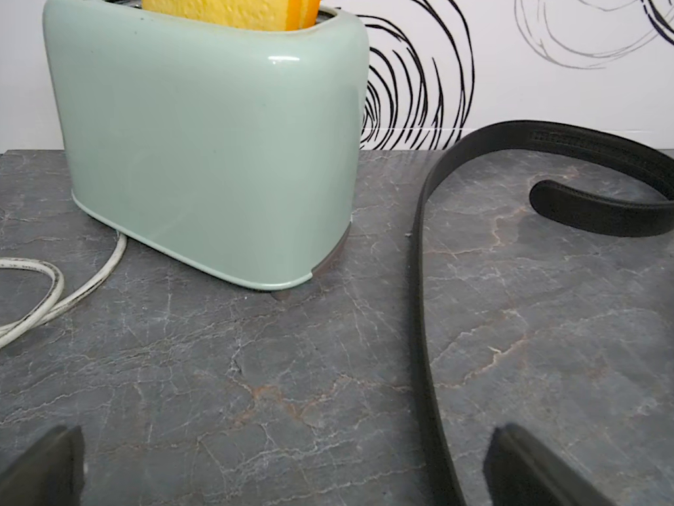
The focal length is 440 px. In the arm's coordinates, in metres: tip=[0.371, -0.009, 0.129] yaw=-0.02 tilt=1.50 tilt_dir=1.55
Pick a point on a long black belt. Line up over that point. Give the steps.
Long black belt: pixel (585, 211)
Going straight down, the gripper lands: below the picture
Gap right in the picture ≈ 0.262 m
Gap up in the picture ≈ 0.254 m
Picture right, in the arm's axes = (cos(yaw), sin(yaw)) = (cos(-0.02), sin(-0.02)) = (1.000, -0.020)
Picture up, in the arm's axes = (-sin(yaw), cos(yaw)) = (0.020, 1.000)
Move = gap right × picture right + gap up × picture up = 0.262 × (1.000, -0.020) + 0.254 × (0.020, 1.000) = (0.267, 0.249) m
Goal = tip + move = (0.371, -0.009) + (0.267, 0.249) = (0.638, 0.240) m
Distance to move = √(0.267² + 0.249²) = 0.365 m
Lined up before the move (within 0.02 m)? 0.365 ≥ 0.02, so no
